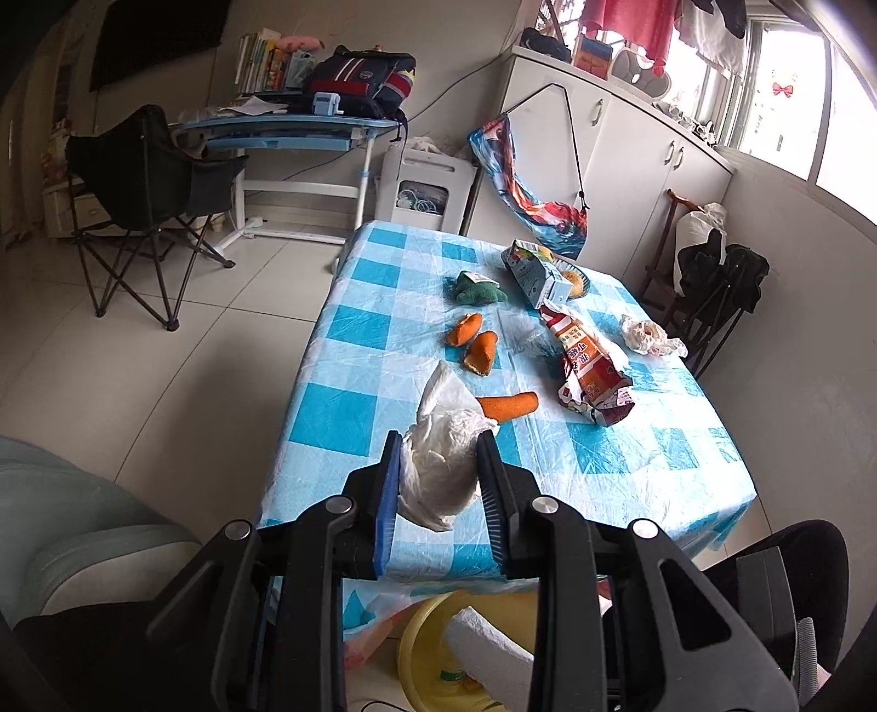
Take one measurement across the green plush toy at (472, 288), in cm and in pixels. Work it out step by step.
Physical span ≈ 5.9 cm
Endpoints: (455, 285), (504, 294)
Apparent span = √((504 − 455)² + (294 − 285)²) = 50 px
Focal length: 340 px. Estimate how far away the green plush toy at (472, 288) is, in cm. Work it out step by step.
Depth = focal length × physical span ÷ apparent span = 340 × 5.9 ÷ 50 = 40.1 cm
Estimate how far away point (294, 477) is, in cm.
18.6
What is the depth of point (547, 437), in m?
0.26
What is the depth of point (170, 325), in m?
0.79
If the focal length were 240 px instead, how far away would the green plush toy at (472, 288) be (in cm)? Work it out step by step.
Depth = focal length × physical span ÷ apparent span = 240 × 5.9 ÷ 50 = 28.3 cm
